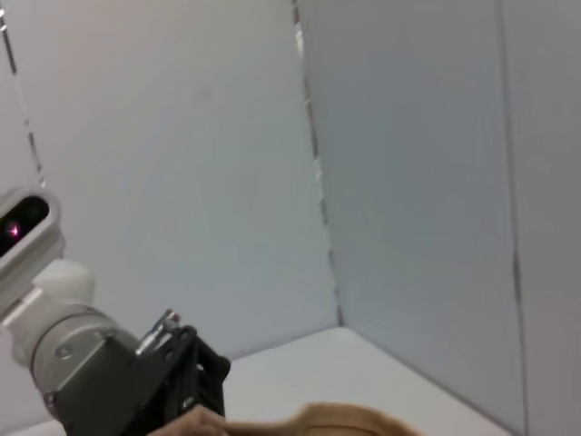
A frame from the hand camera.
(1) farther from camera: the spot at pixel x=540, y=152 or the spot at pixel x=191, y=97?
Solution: The spot at pixel x=191, y=97.
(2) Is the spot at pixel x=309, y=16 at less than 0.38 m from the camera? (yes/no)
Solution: No.
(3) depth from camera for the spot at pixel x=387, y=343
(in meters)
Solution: 0.829 m.
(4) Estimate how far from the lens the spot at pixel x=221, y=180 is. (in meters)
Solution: 0.840 m.
